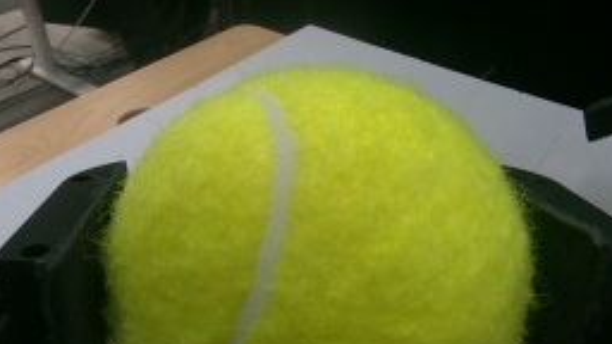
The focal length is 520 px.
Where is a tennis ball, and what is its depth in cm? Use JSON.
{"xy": [316, 244], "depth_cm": 6.8}
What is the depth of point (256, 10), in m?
1.531
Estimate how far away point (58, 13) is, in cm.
188.2
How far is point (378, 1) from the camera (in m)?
1.310
